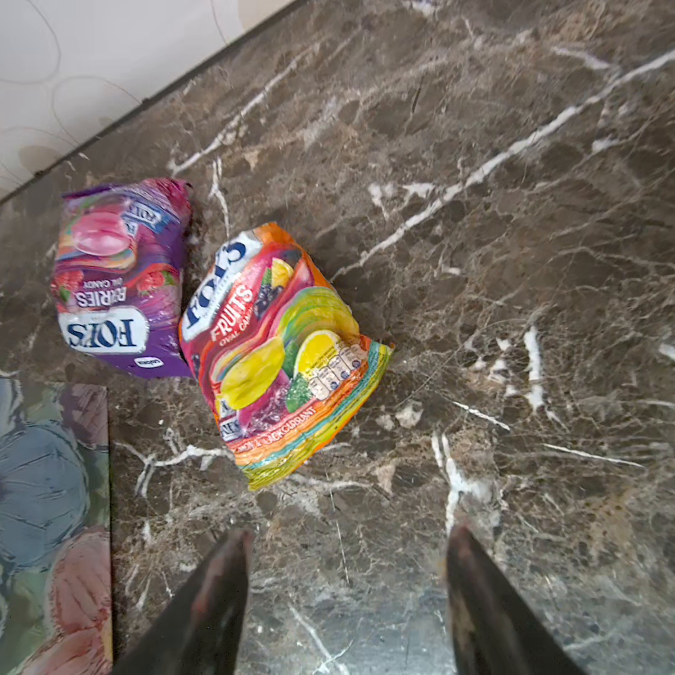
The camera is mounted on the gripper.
> left or right: which way does the purple pouch seen at (x=119, y=263) go to reach the orange pouch seen at (x=288, y=369)?
right
> Does the orange pouch seen at (x=288, y=369) span more than 6 cm in width?
yep
> On screen, must the orange pouch seen at (x=288, y=369) move down or up to reach the purple pouch seen at (x=119, y=263)?
up
